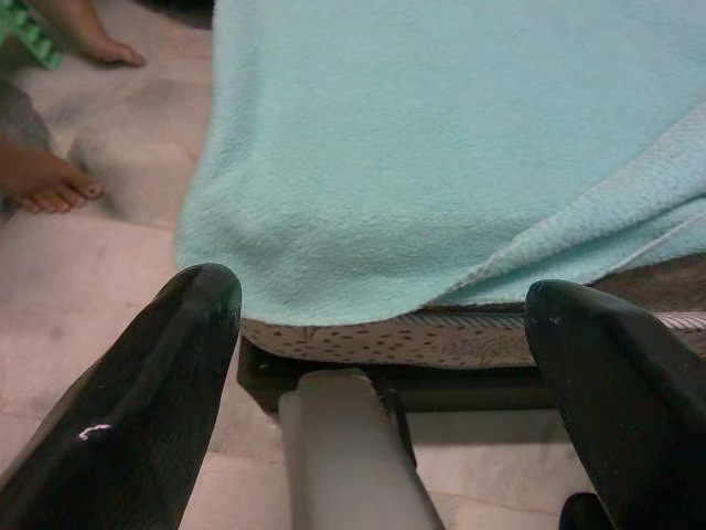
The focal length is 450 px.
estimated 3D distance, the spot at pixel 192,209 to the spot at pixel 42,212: 672 mm
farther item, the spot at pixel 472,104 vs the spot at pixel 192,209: the spot at pixel 472,104
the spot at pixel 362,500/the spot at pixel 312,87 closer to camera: the spot at pixel 362,500
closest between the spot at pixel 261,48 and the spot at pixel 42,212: the spot at pixel 261,48
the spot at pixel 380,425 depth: 246 mm
